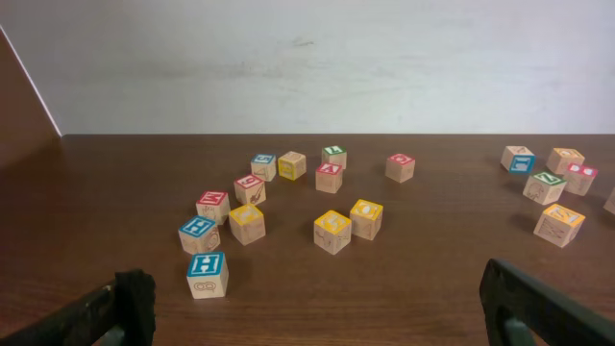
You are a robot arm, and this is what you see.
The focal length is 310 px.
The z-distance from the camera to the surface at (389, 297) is 28.8cm.
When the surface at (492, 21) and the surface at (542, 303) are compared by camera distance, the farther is the surface at (492, 21).
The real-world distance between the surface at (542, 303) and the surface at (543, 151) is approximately 60.3cm.
